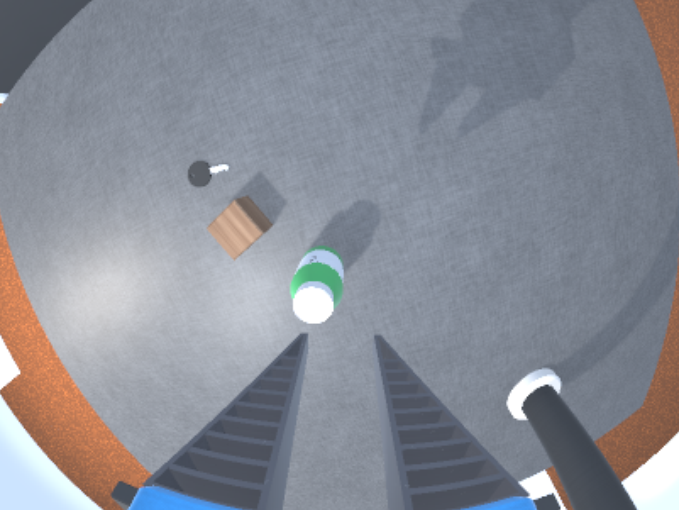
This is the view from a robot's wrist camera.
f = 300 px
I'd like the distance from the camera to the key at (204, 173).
About 27.6 cm.

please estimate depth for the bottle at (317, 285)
Estimated at 21.8 cm.

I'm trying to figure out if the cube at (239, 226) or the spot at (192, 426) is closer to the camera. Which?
Closer: the cube at (239, 226)

